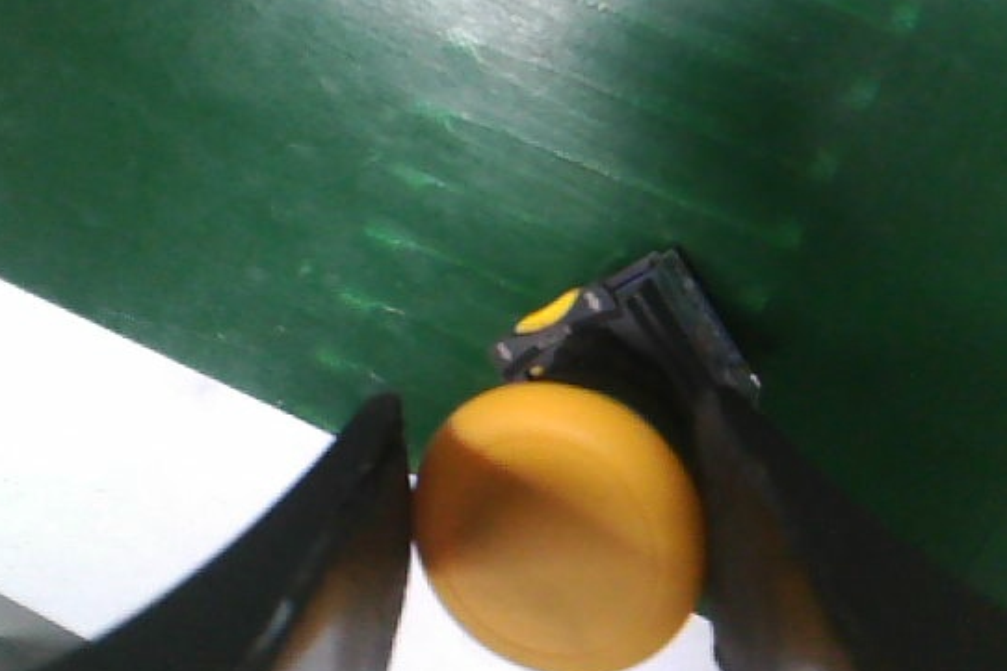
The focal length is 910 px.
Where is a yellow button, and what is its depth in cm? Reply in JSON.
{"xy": [560, 513], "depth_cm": 10.2}
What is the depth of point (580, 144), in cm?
17.8
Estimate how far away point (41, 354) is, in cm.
28.4
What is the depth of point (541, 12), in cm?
17.4
